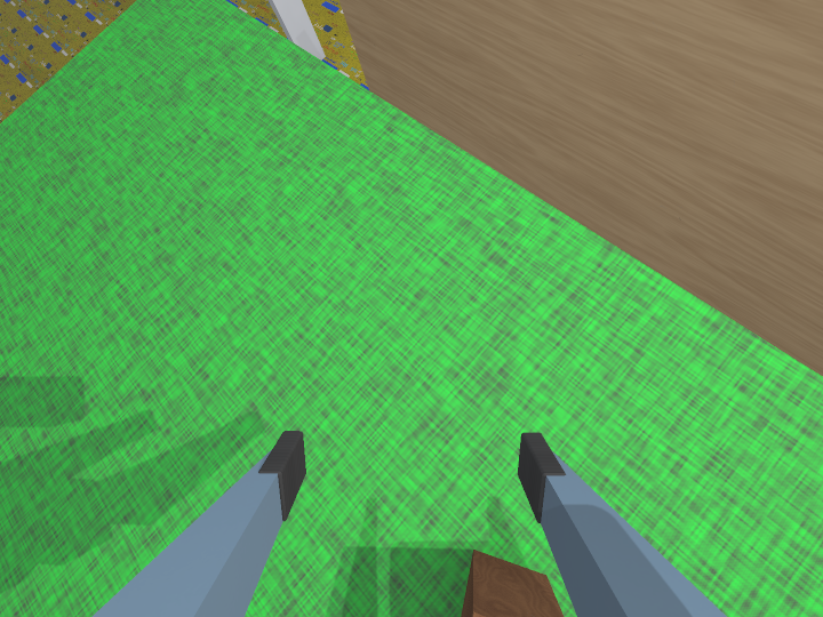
Using the gripper's own axes, the move from the fingertips to the point at (647, 515) is 14.7 centimeters right, 10.8 centimeters down and 8.4 centimeters forward.
Using the gripper's own axes, the move from the fingertips to the point at (277, 577) is 9.5 centimeters left, 17.3 centimeters down and 9.5 centimeters forward.
The distance from the fingertips to the point at (151, 353) is 30.8 centimeters.
